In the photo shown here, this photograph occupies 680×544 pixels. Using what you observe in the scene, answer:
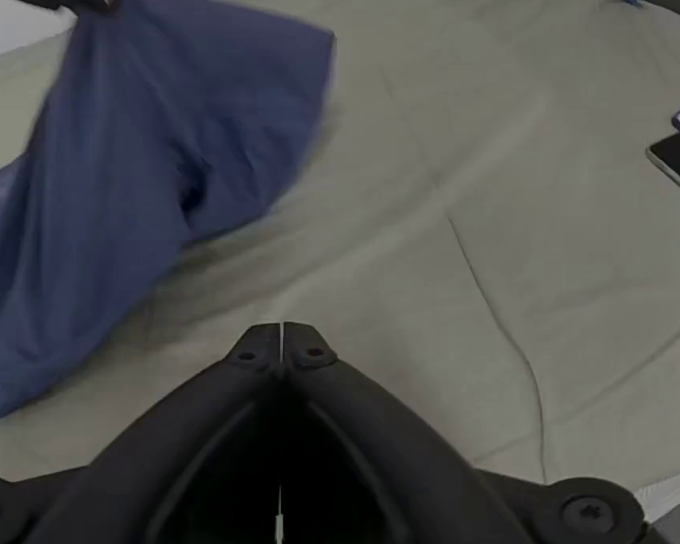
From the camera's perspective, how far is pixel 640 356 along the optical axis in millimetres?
250

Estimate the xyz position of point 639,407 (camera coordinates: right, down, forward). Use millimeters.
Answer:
(176, 92, 231)

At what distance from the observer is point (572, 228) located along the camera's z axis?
325mm

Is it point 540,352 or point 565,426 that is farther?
point 540,352

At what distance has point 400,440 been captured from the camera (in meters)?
0.075

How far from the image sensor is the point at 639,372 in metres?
0.245

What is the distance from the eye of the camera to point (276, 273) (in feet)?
1.072

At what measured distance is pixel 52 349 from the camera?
0.869 ft

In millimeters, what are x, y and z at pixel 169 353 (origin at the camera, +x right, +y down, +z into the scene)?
(-110, 59, 288)

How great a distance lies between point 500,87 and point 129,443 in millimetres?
490

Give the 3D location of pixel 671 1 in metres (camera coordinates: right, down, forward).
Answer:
(0.538, -0.361, 0.493)

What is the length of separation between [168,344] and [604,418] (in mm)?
275

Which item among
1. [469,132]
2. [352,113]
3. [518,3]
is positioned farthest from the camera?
[518,3]

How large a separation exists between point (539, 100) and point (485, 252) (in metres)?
0.221

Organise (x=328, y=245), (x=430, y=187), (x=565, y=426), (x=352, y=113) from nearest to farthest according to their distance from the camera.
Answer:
(x=565, y=426) → (x=328, y=245) → (x=430, y=187) → (x=352, y=113)

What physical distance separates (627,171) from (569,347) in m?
0.195

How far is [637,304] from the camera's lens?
0.900ft

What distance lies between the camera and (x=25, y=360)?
0.258m

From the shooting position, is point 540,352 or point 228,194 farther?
point 228,194

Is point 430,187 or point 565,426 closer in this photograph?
point 565,426

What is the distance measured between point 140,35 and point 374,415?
0.973 ft

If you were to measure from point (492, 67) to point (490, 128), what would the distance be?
12.4cm

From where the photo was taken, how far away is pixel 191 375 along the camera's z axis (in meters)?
0.278
